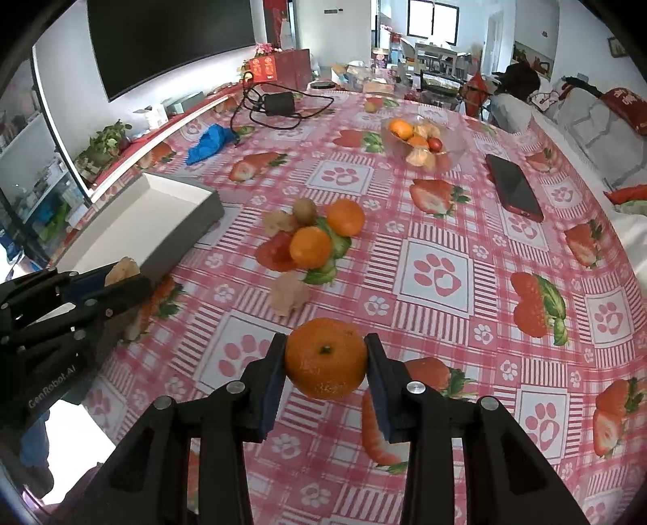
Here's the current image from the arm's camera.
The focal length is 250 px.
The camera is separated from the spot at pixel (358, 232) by 9.5 inches.
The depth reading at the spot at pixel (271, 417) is 2.9 inches.
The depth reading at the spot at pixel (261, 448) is 5.3 inches.
